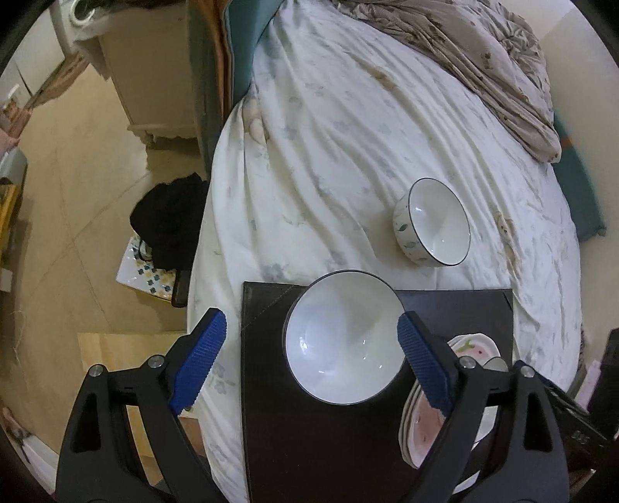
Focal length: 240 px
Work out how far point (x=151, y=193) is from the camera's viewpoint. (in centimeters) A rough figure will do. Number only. 41
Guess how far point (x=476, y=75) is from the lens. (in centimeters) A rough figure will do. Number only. 52
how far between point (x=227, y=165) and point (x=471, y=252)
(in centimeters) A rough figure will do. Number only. 38
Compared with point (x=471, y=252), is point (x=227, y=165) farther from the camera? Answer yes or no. No.
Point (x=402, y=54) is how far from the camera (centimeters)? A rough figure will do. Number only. 49
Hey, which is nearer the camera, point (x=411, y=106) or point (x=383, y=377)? point (x=383, y=377)
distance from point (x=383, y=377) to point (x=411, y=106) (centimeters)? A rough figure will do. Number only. 44
